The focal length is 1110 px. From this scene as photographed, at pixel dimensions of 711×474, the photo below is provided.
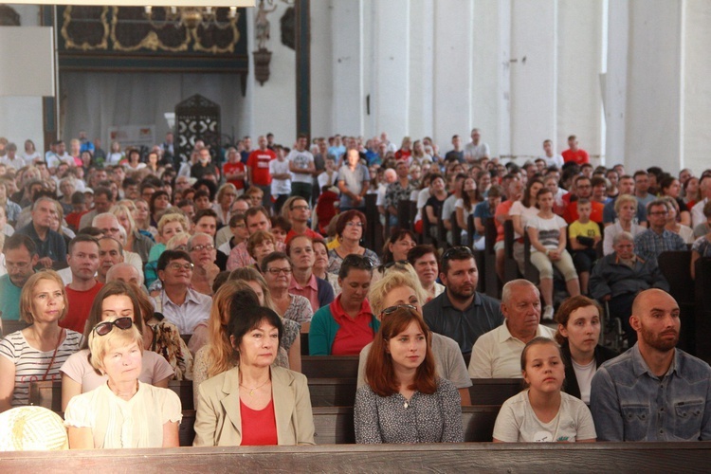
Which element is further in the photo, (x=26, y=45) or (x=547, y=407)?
(x=26, y=45)

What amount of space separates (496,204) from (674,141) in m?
2.35

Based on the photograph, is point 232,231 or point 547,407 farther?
point 232,231

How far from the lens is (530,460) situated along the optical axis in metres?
3.69

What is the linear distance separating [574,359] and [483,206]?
7408mm

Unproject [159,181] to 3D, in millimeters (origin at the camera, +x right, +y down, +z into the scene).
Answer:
(-2474, -701, 14055)

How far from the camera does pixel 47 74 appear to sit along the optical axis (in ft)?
24.3

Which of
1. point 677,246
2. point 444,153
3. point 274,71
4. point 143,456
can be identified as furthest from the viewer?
point 274,71

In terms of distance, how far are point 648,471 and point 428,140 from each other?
17189mm

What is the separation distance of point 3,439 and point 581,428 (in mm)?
2443

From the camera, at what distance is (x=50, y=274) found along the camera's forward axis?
5691 millimetres

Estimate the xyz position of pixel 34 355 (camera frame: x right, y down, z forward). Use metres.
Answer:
(-1.62, 0.60, 5.61)

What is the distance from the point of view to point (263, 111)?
31.3 meters

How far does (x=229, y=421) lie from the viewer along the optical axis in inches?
188

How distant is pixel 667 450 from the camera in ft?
12.3

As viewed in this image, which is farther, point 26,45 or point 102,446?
point 26,45

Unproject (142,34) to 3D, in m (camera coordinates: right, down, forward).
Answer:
(-6.14, -5.84, 32.06)

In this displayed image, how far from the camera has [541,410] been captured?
4.83 m

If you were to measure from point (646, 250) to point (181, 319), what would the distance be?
450 centimetres

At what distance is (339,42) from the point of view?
3048 centimetres

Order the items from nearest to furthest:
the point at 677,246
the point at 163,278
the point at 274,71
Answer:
the point at 163,278, the point at 677,246, the point at 274,71

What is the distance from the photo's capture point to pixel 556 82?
18.5 meters

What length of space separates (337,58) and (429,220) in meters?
16.7
